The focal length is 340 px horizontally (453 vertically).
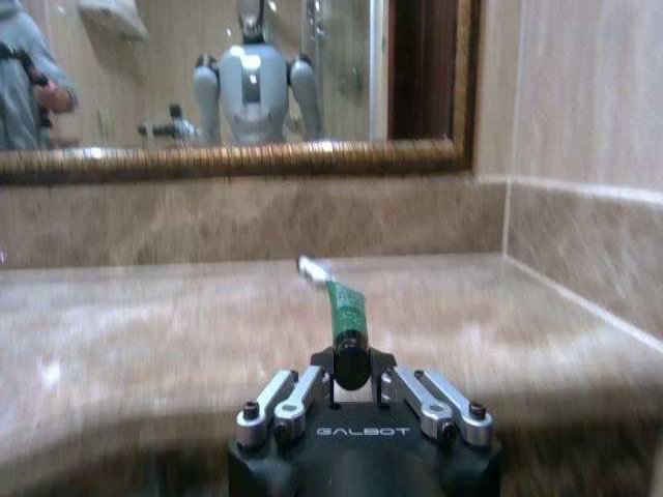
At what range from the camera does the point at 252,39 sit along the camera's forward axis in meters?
0.990

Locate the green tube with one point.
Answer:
[345, 311]
